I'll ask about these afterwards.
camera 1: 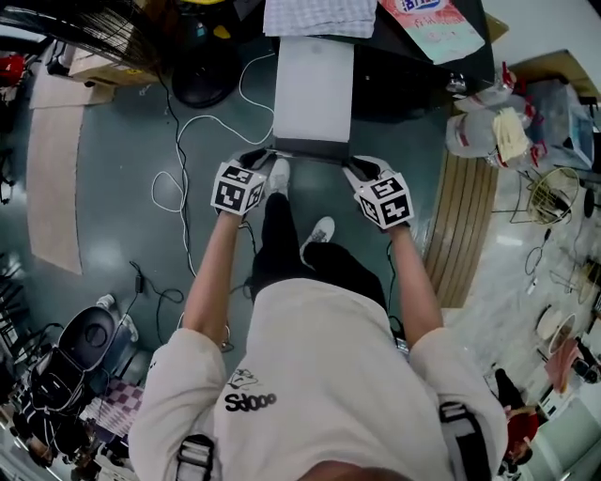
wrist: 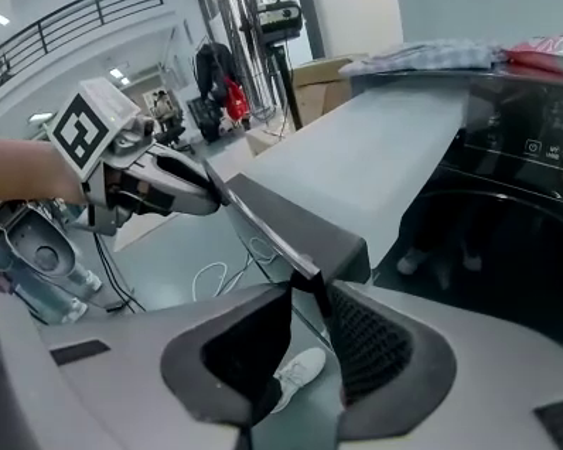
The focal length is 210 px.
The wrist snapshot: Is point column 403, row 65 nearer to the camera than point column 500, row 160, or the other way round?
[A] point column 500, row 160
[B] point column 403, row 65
[A] point column 500, row 160
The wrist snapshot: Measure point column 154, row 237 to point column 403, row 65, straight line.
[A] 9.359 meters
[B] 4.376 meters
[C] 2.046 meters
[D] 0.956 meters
[C] 2.046 meters
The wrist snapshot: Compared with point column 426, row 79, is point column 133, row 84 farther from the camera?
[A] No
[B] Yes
[B] Yes
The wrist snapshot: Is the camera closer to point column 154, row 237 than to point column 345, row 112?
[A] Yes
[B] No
[B] No
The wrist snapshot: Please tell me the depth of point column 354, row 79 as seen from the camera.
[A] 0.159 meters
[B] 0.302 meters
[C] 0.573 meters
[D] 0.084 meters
[B] 0.302 meters
